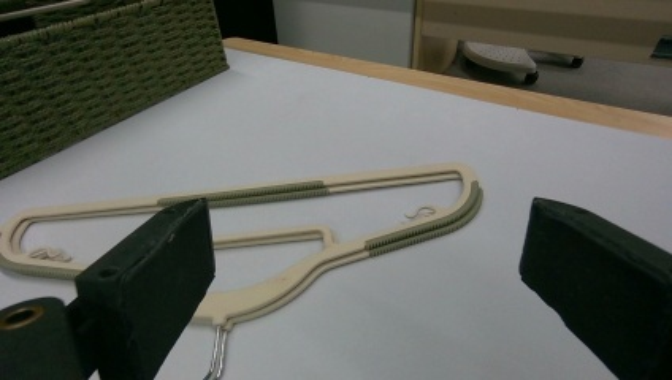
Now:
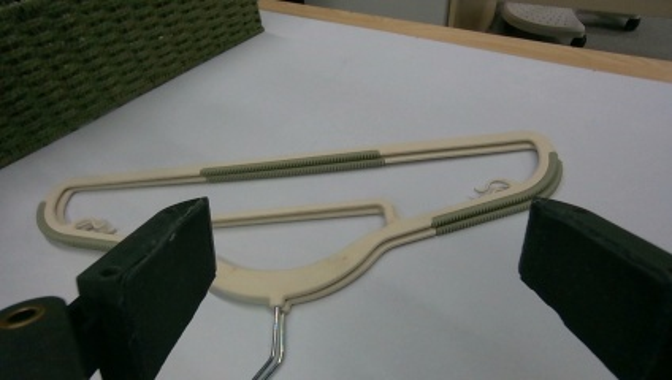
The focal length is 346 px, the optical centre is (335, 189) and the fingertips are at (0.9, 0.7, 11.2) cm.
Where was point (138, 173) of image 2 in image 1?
[97, 203]
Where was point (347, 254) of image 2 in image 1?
[287, 275]
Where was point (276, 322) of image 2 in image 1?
[218, 340]
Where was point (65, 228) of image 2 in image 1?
[20, 258]
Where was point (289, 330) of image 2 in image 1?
[229, 347]
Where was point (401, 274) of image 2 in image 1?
[335, 293]
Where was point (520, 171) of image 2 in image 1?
[446, 198]
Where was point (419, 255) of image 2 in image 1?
[354, 275]
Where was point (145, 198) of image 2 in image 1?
[102, 227]
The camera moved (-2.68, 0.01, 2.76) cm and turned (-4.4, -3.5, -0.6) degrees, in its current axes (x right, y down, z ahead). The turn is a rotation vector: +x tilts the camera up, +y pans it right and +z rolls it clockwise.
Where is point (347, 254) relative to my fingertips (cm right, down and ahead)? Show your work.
Same point in image 1: (287, 275)
Lens distortion: small
With the camera's turn undone = (287, 275) rotated by (4.4, 3.5, 0.6) degrees = (308, 246)
Shift in x = 308 - 347 = -39 px
Pixels from centre = 308 - 335 = -27 px
Depth = (focal length * move right - pixels from centre * move ahead) / shift = (346 * (-2.68) - (-27) * 2.76) / (-39) = (-927.28 - (-74.52)) / (-39) = -852.76 / (-39) = 21.9 cm
Right of the camera = (x - centre x) * depth / focal length = (347 - 335) * 21.9 / 346 = 0.8 cm
Down from the camera = (y - centre y) * depth / focal length = (254 - 189) * 21.9 / 346 = 4.1 cm
Offset = (right, down, depth) - fingertips = (0.8, 4.1, 21.9) - (0.9, 0.7, 11.2) = (-0.1, 3.4, 10.7) cm
Between the fingers? no
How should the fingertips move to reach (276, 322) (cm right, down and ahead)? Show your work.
Same point in image 1: (218, 340)
Lens distortion: small
With the camera's turn undone = (218, 340) rotated by (4.4, 3.5, 0.6) degrees = (243, 306)
Shift in x = 243 - 276 = -33 px
Pixels from centre = 243 - 335 = -92 px
Depth = (focal length * move right - pixels from centre * move ahead) / shift = (346 * (-2.68) - (-92) * 2.76) / (-33) = (-927.28 - (-253.92)) / (-33) = -673.36 / (-33) = 20.4 cm
Right of the camera = (x - centre x) * depth / focal length = (276 - 335) * 20.4 / 346 = -3.5 cm
Down from the camera = (y - centre y) * depth / focal length = (322 - 189) * 20.4 / 346 = 7.8 cm
Offset = (right, down, depth) - fingertips = (-3.5, 7.8, 20.4) - (0.9, 0.7, 11.2) = (-4.4, 7.1, 9.2) cm
Between the fingers? no
